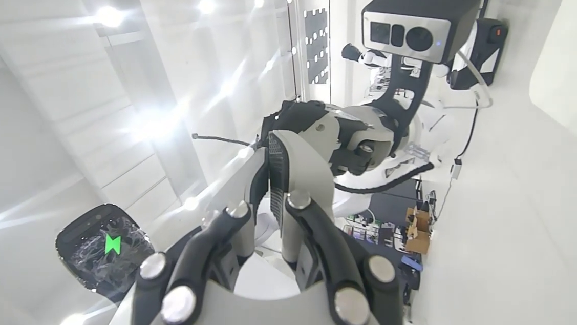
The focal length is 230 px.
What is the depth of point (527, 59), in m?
1.804
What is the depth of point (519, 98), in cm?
185.4
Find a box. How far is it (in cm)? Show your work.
Position in the image: (419, 235)
Edges: (417, 252), (418, 210)
Size in pixels = sqrt((418 - 417)**2 + (252 - 210)**2) = 42 px
Actual size ~ 76.1 cm
Distance = focal length * actual size / size in pixels = 230 * 76.1 / 42 = 416.7 cm
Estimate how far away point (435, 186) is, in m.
3.977
